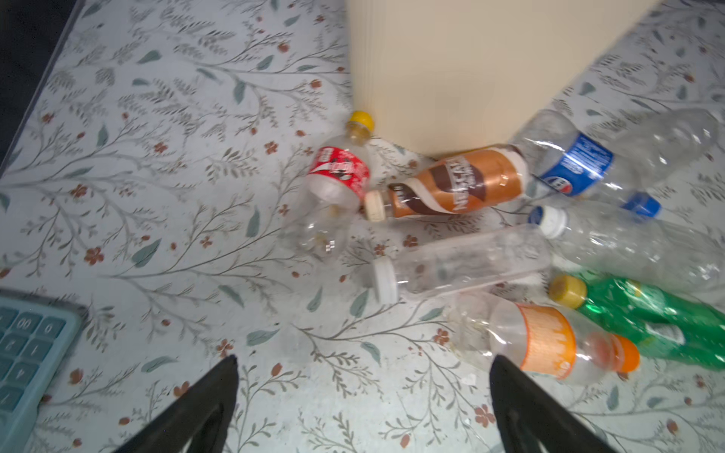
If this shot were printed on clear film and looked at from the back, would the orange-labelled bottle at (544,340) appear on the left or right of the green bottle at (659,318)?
Right.
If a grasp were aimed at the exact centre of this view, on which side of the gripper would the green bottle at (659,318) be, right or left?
Right.
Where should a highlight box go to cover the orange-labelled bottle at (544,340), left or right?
Right.
